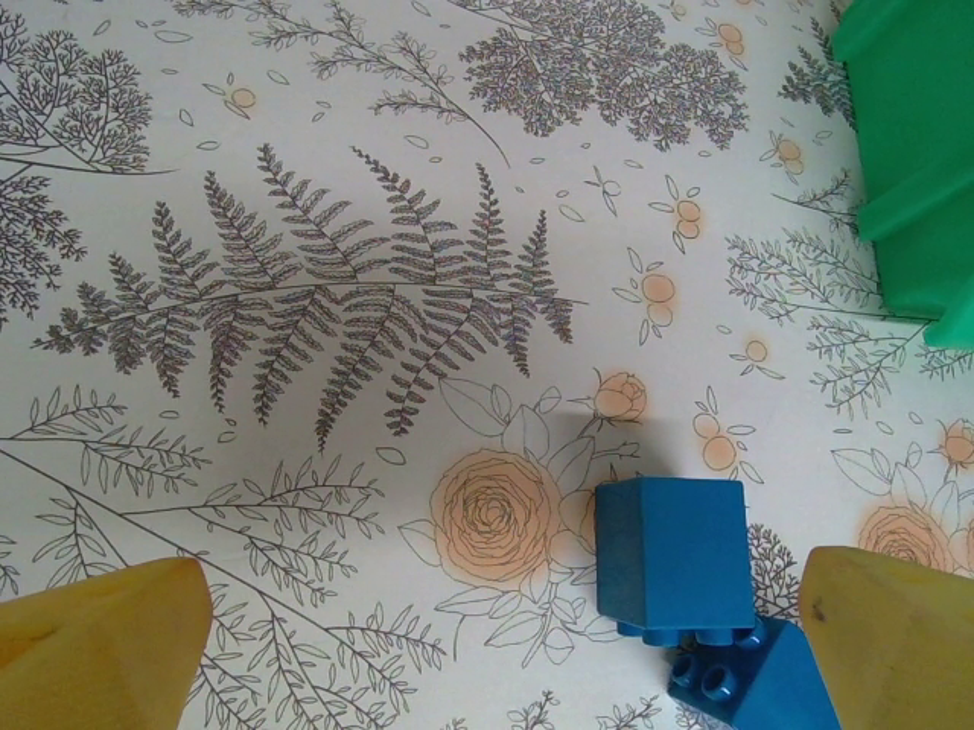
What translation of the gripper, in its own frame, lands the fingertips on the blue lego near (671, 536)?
45 mm right, 37 mm down and 51 mm forward
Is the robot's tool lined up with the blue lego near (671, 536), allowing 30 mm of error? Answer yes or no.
no
